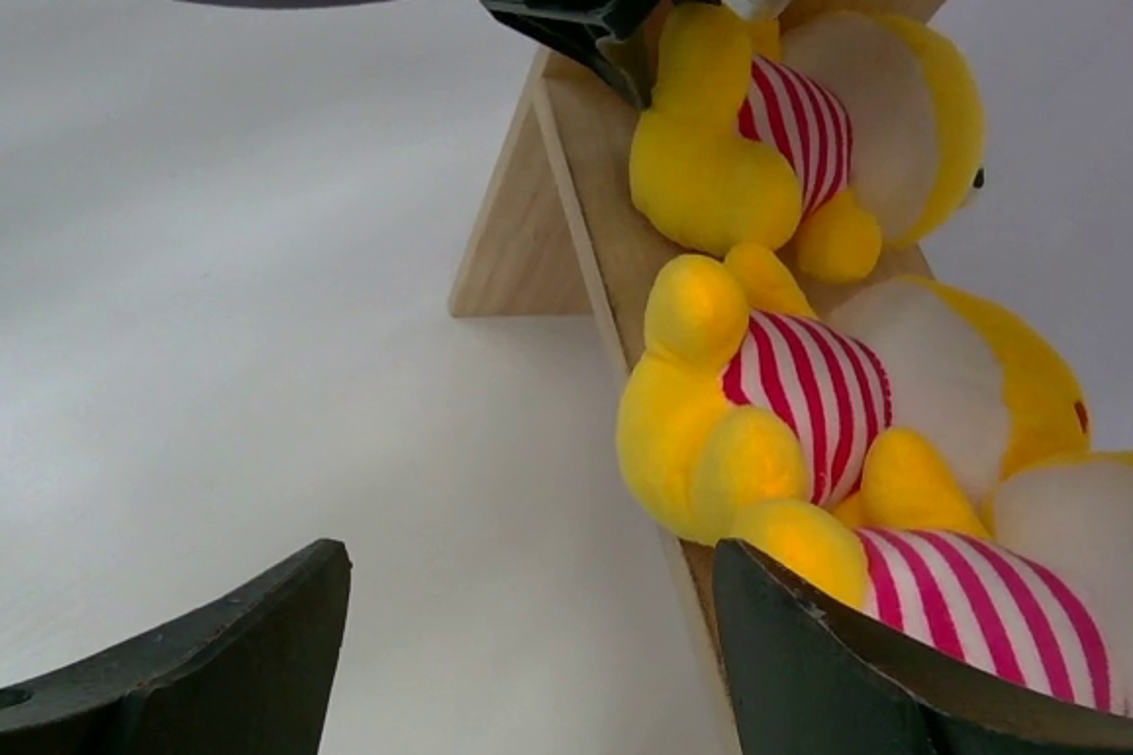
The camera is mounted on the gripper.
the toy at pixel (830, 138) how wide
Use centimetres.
Approximately 15.6 cm.
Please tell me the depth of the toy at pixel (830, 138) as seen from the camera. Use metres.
I'd say 0.317 m.
